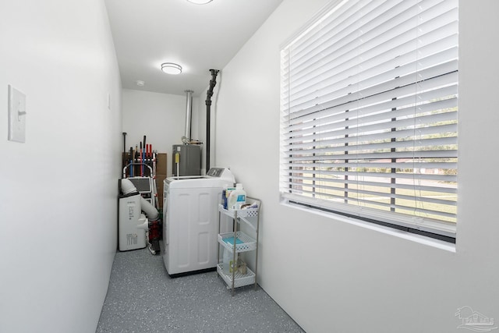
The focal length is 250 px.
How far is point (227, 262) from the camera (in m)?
2.630
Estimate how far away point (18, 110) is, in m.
0.647
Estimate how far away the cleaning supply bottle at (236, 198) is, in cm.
245.1
